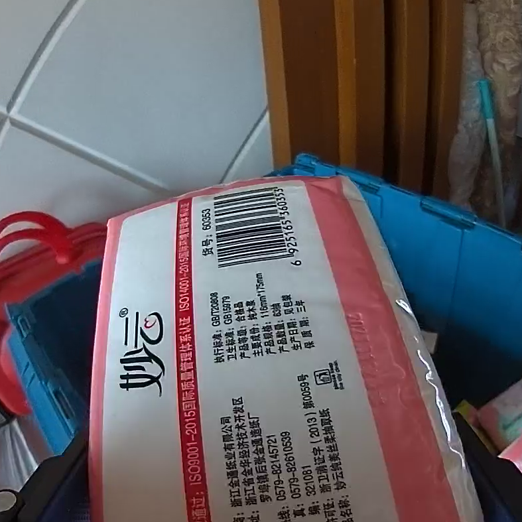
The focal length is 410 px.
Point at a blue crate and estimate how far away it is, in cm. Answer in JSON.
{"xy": [520, 272], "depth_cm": 34.9}
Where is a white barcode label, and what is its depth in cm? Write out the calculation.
Pixel: (261, 371)
Edge pixels: (198, 388), (357, 355)
Apparent size = sqrt((357 - 198)**2 + (388 - 355)**2) = 162 px
True size ~ 3.5 cm
Distance from the camera = focal length * true size / apparent size = 410 * 3.5 / 162 = 8.9 cm
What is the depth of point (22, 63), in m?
0.443
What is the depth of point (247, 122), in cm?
73.6
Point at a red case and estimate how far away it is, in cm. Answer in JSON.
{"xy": [2, 285], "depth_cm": 47.7}
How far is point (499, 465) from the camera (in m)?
0.080
